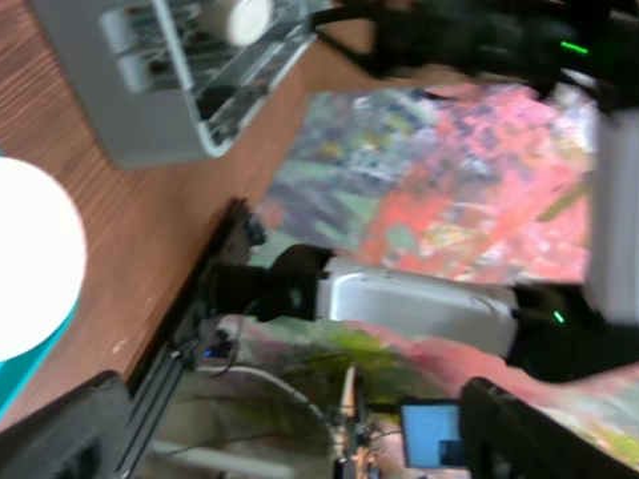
How far away from the viewer does point (246, 61) sit? [centimetres] Answer in a sentence. -> Its depth is about 53.8 cm.
How far away from the viewer does point (505, 312) sit? [centimetres] Answer in a sentence. -> Its depth is about 41.7 cm.
How far away from the viewer does point (333, 387) sit? [centimetres] Answer in a sentence. -> Its depth is about 165.2 cm.
How far away from the viewer does point (188, 370) sit? [centimetres] Answer in a sentence. -> Its depth is about 50.0 cm.
How far away from the viewer does point (330, 141) sit? [centimetres] Answer in a sentence. -> Its depth is about 102.9 cm.
How far away from the viewer does point (569, 75) sit? [centimetres] Answer in a sentence. -> Its depth is about 33.5 cm.
What's the length of the vector from point (333, 387) to point (569, 75)? [centimetres] Tell me briefly. -> Best guess: 149.3 cm.
